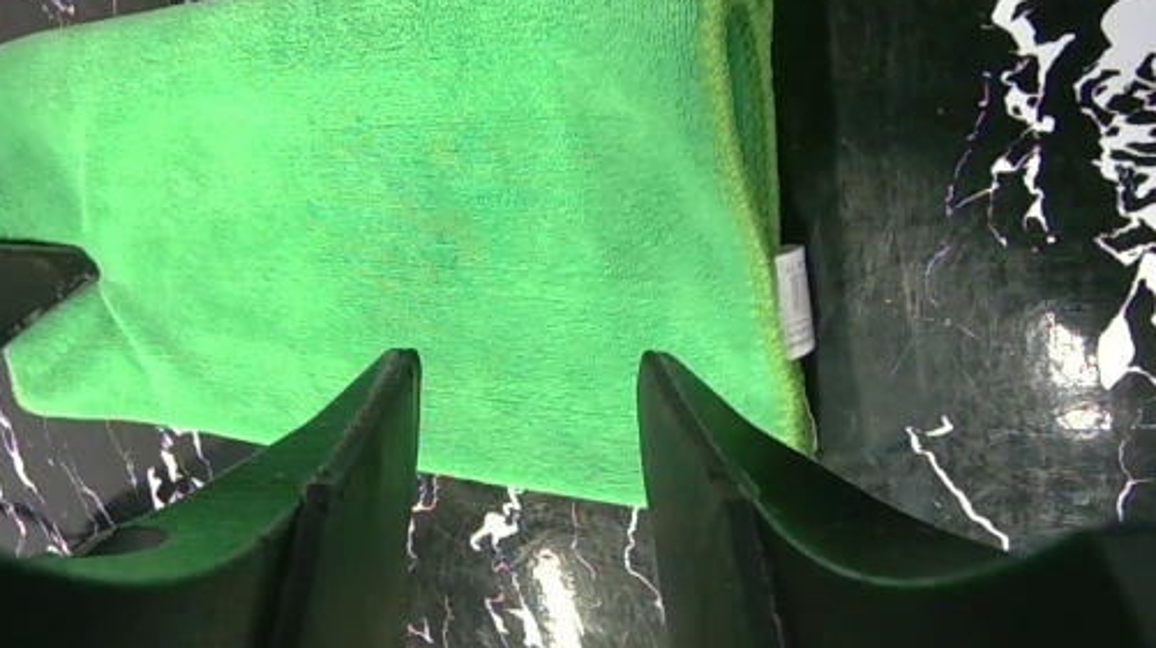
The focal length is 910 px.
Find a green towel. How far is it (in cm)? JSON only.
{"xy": [490, 162], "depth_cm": 22.2}
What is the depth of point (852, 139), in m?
0.196
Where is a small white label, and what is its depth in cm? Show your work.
Location: (792, 280)
Edges: (787, 245), (801, 355)
Apparent size = √((801 − 787)² + (355 − 245)²) = 111 px
Physical size ≈ 2.6 cm
Depth = focal length × physical size / apparent size = 910 × 2.6 / 111 = 21.3 cm
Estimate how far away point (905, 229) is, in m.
0.197
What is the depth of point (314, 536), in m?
0.081
